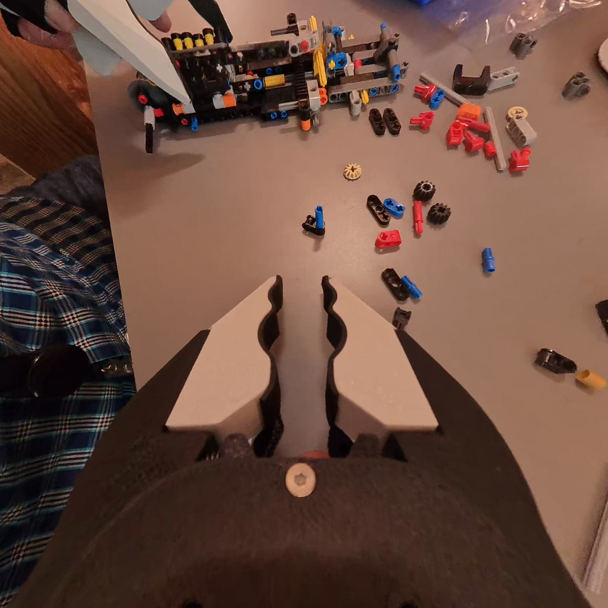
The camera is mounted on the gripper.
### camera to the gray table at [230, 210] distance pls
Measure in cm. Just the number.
18.6

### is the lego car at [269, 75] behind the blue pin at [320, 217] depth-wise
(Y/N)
Y

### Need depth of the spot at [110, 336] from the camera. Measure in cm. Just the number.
20.6

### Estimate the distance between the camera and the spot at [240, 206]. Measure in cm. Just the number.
18.7

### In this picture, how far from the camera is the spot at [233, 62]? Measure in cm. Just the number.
19.3

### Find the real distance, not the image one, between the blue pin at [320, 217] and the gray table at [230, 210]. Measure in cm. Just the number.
7.1

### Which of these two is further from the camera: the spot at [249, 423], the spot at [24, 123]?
spot at [24, 123]

